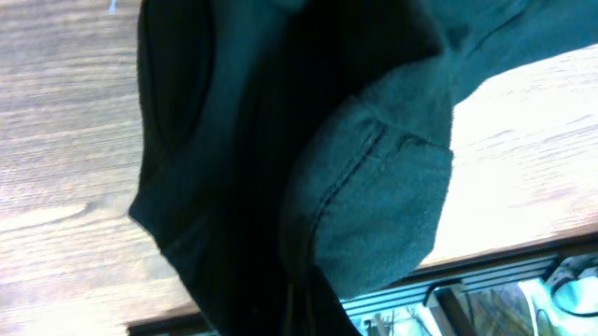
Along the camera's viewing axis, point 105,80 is 7.3 inches out.
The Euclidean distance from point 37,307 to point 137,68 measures 11.9 inches.
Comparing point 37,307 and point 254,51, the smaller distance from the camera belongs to point 254,51.
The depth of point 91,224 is 10.1 inches.
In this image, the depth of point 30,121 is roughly 7.6 inches.
